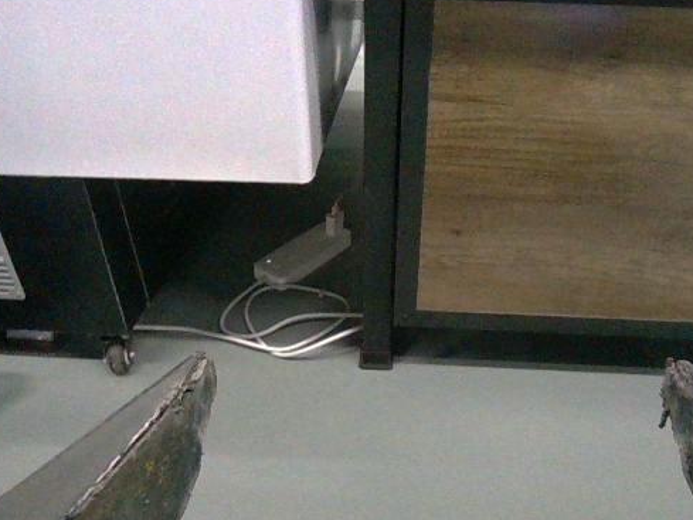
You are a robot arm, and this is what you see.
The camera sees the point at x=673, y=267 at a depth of 72.2 cm.
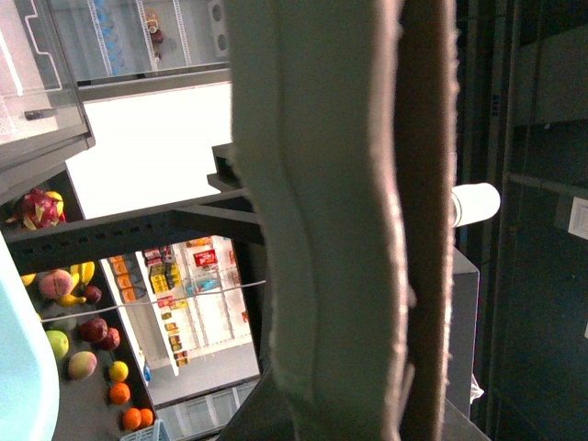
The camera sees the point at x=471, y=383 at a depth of 22.5 cm.
